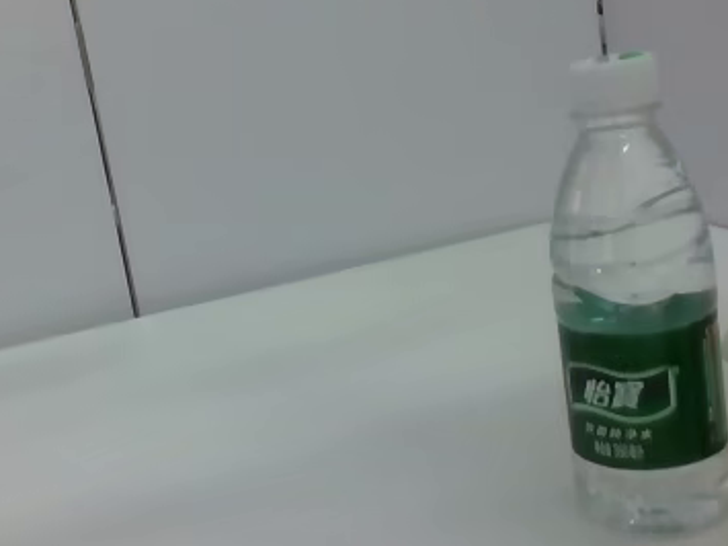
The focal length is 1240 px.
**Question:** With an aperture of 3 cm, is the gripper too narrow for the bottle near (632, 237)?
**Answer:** yes

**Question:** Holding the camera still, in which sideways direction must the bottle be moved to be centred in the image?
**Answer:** left

